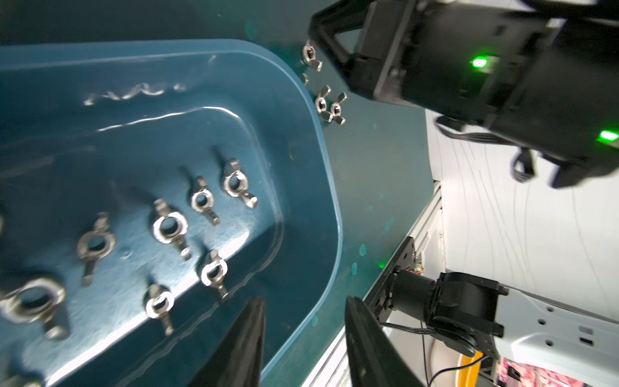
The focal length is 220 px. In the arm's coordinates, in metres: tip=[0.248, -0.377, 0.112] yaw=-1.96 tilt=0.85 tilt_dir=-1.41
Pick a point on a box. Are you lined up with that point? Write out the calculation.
Box: at (334, 213)
Spot straight below the gripper: (219, 255)
Gap right in the picture ~ 0.063 m
Gap up in the picture ~ 0.027 m
Picture right, in the arm's axes = (cos(yaw), sin(yaw)) = (cos(-1.96), sin(-1.96)) = (-0.379, -0.925)
Picture up, in the arm's axes = (-sin(yaw), cos(yaw)) = (0.925, -0.379)
Move = gap right * picture right + gap up * picture up = 0.063 * (-0.379, -0.925) + 0.027 * (0.925, -0.379) = (0.001, -0.069) m
Goal = tip + move = (0.248, -0.377) + (0.001, -0.069) = (0.249, -0.446) m
Length of the move = sqrt(0.001**2 + (-0.069)**2) = 0.069 m
Lined up (within 0.02 m)? 0.069 >= 0.02, so no
